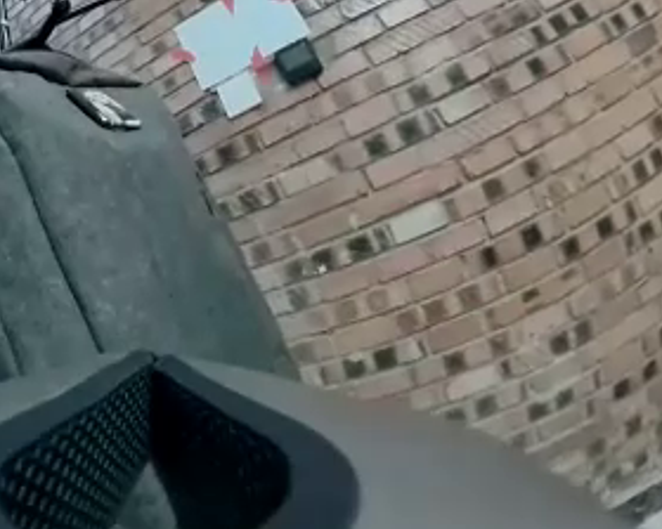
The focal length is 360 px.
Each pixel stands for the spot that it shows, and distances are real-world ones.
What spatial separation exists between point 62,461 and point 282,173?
790mm

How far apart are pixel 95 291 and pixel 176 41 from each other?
882mm

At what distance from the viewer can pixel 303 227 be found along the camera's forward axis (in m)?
0.826

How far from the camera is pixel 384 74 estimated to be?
777mm

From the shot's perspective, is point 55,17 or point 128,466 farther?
point 55,17

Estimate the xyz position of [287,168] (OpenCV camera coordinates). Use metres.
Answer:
(-0.090, -0.214, 0.807)

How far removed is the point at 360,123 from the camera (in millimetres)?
794

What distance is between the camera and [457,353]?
0.861 metres

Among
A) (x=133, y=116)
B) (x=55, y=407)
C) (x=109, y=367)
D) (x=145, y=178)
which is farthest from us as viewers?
(x=133, y=116)

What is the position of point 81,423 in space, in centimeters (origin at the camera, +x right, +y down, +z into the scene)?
(-5.1, 4.0, 6.6)

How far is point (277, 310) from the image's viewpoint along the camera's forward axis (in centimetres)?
85.5

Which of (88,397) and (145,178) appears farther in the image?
(145,178)

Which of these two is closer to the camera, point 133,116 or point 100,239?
point 100,239

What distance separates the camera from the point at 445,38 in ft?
2.511

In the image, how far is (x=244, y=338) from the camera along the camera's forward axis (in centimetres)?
26.6

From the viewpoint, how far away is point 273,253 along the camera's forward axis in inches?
32.88

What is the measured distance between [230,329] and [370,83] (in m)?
0.711

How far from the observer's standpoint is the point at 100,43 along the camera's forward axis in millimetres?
752

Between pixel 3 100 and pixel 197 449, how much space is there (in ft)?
0.758

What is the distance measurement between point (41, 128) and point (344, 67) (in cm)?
74.9

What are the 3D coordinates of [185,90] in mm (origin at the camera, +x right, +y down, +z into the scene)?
(-338, -436, 778)

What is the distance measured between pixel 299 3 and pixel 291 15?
0.123 feet

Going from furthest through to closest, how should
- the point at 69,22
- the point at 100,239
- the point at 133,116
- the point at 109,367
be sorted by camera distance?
1. the point at 69,22
2. the point at 133,116
3. the point at 100,239
4. the point at 109,367
